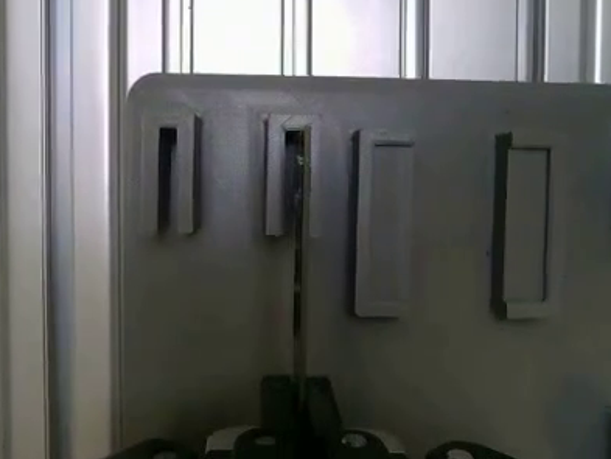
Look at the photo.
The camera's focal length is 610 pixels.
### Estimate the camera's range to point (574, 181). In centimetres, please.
About 20.6 centimetres.

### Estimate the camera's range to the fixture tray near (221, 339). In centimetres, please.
About 19.8 centimetres.

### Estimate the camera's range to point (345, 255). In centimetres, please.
About 19.9 centimetres.

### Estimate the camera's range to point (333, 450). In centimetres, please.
About 10.8 centimetres.

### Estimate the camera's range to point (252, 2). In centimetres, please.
About 20.0 centimetres.

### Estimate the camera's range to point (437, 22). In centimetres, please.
About 20.6 centimetres.

